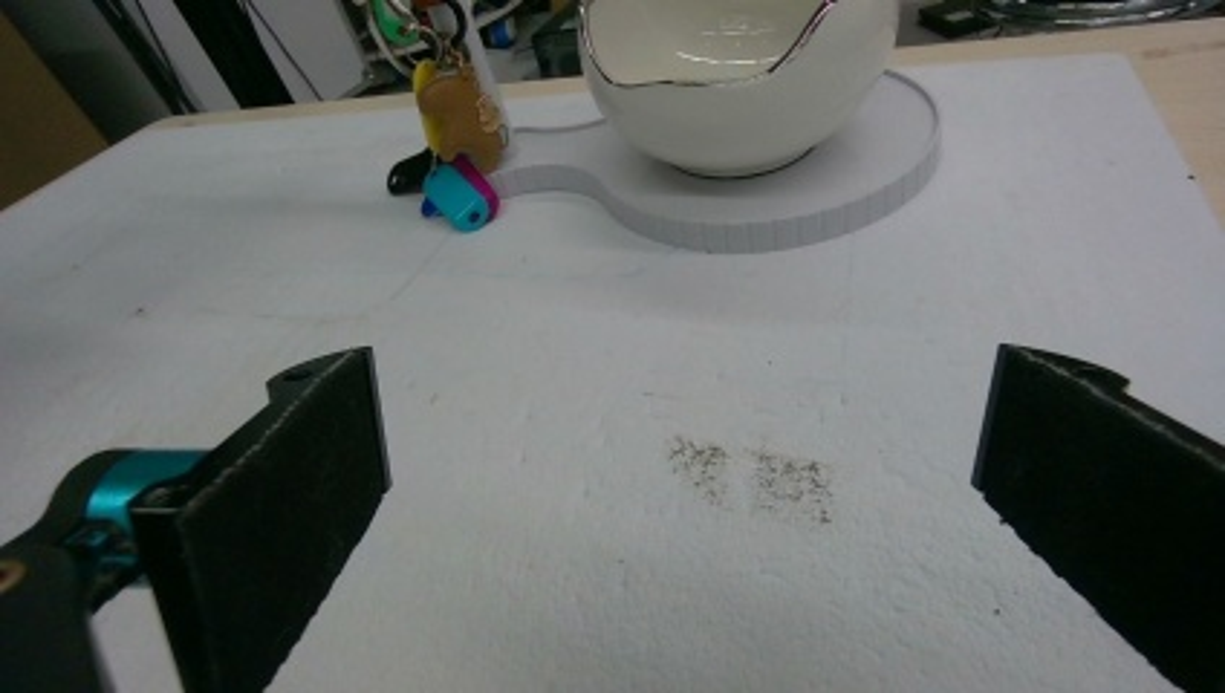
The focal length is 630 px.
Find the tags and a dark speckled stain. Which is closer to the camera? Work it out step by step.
Tags: at (455, 180), depth ~ 33.6 cm
Dark speckled stain: at (749, 477), depth ~ 18.9 cm
Compare the depths: 18.9 < 33.6
Closer: dark speckled stain
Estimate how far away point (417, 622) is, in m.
0.178
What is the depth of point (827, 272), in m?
0.249
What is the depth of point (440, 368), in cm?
25.7
